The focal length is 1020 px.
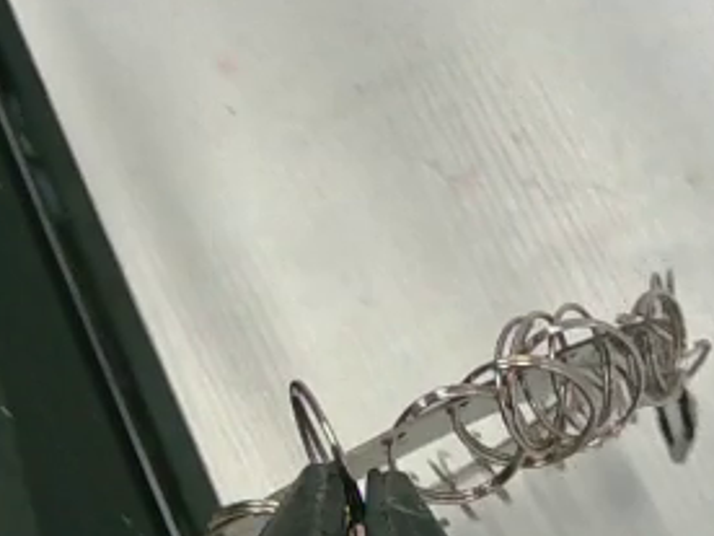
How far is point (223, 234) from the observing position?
372 mm

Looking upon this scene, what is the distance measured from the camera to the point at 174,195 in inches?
14.94

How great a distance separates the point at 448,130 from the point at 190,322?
0.114 m

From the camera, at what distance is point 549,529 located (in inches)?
12.70

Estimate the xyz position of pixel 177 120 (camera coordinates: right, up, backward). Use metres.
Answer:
(-0.067, 0.054, -0.387)

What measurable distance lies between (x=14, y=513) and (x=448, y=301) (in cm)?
17.2

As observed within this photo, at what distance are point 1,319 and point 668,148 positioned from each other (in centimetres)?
24.7

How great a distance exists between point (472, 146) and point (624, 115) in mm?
53

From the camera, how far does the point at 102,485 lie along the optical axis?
1.168 feet

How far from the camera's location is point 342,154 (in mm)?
371

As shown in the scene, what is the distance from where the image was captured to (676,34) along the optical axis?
1.176 feet

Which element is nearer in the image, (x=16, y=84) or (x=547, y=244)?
(x=547, y=244)

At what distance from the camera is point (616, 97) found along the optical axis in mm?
357

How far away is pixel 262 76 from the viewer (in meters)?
0.385

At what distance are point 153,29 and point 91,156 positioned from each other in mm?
55

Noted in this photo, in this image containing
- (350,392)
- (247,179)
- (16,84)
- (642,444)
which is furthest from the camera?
(16,84)

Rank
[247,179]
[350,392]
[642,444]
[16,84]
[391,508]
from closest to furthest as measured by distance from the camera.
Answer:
[391,508] < [642,444] < [350,392] < [247,179] < [16,84]

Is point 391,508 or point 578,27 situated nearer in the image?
point 391,508

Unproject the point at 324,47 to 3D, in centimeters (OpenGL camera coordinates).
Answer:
(-1.2, 8.0, -38.3)

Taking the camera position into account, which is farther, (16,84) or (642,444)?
(16,84)

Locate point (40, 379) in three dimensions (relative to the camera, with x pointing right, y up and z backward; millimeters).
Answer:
(-116, -41, -371)

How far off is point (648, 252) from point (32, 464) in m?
0.228

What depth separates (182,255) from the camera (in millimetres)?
372
